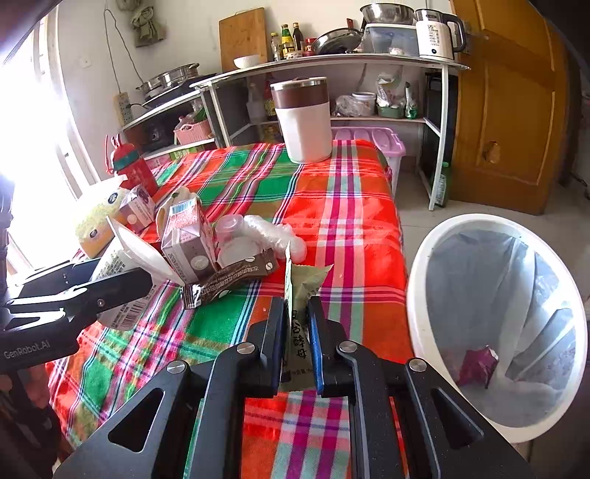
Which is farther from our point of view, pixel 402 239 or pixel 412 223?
pixel 412 223

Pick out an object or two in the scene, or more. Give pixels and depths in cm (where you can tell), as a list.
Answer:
- flat green sachet (301, 295): 11.5 cm
- pink milk carton (188, 236): 17.3 cm
- white bin (417, 295): 14.8 cm
- purple wrapper (476, 365)

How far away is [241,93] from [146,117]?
562 millimetres

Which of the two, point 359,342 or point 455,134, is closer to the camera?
point 359,342

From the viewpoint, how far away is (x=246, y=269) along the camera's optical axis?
186 millimetres

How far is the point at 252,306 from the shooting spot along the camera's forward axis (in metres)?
0.176

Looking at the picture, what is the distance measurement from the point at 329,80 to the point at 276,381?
1.365 metres

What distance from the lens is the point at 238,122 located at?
106.9cm

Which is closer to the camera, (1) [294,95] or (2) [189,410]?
(2) [189,410]

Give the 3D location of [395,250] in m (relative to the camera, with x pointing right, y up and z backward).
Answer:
(0.093, -0.002, -0.191)

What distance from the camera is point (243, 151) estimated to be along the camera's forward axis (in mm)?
417

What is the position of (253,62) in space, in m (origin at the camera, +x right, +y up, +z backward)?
(-0.175, 0.819, -0.739)

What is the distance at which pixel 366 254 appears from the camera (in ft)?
0.625

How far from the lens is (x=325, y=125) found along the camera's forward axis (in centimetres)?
30.9

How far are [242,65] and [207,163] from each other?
0.705 meters

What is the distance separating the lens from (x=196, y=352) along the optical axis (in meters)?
0.151

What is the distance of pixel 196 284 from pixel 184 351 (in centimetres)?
6.3

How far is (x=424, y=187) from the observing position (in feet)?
3.659
